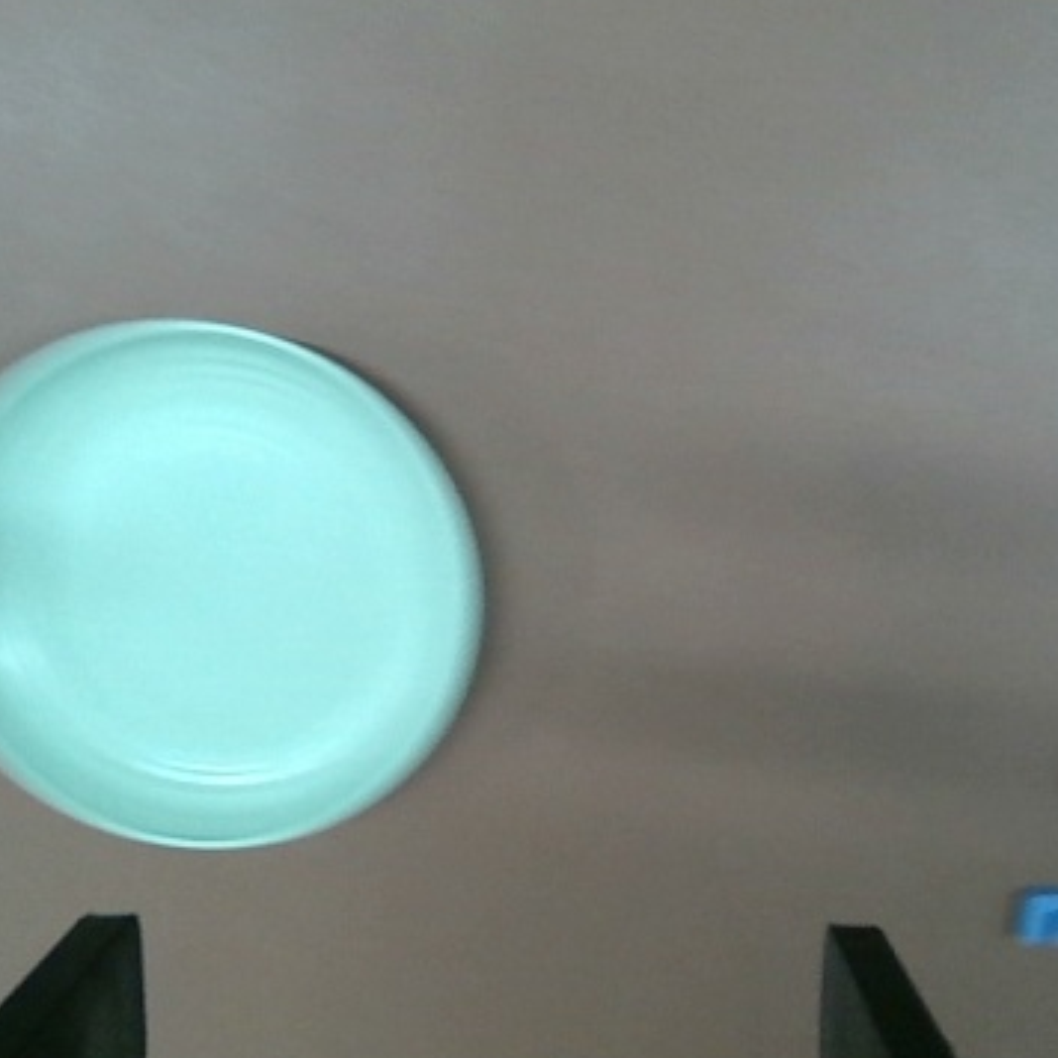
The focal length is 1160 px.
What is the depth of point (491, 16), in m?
0.403
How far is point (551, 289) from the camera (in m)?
0.426
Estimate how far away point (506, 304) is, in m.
0.426
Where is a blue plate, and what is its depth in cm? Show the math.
Pixel: (197, 589)
Edges: (194, 322), (194, 845)
Size in pixels = 845 - 322 = 523 px
Real size ≈ 19.9 cm
Distance = focal length * real size / size in pixels = 1160 * 19.9 / 523 = 44.1 cm
